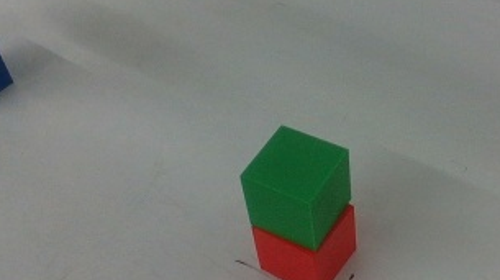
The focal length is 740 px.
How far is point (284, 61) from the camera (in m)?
0.675
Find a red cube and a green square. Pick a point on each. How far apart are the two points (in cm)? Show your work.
Red cube: pixel (305, 267), depth ≈ 49.3 cm
Green square: pixel (297, 172), depth ≈ 45.5 cm
Gap across the image ≈ 6.5 cm
Depth gap = 49.3 - 45.5 = 3.8 cm
Total distance = √(gap across the image² + depth gap²) = √(6.5² + 3.8²) = 7.5 cm
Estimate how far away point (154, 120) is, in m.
0.630
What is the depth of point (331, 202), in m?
0.467
